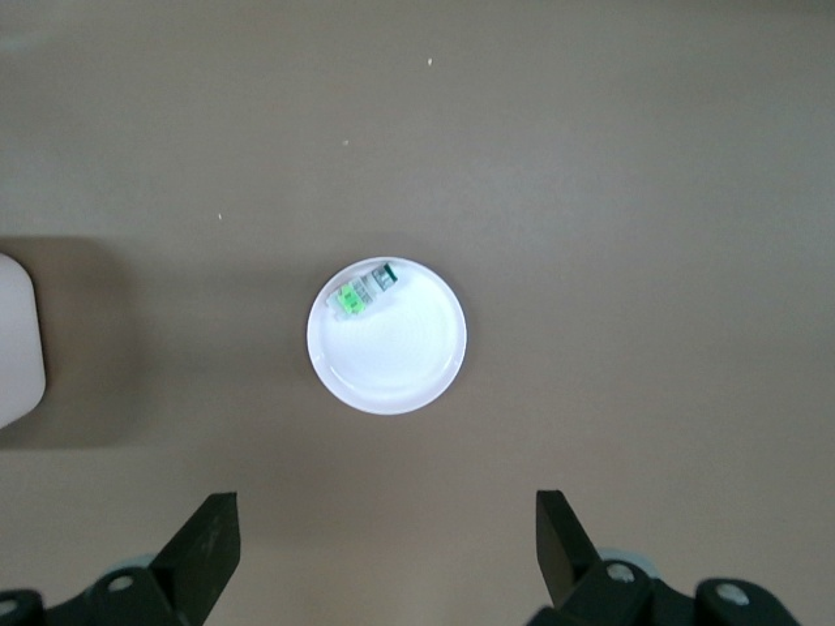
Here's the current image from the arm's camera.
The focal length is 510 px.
1. my fingertips and the pink plate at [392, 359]: how far apart, in centimeters?
roughly 44.3 cm
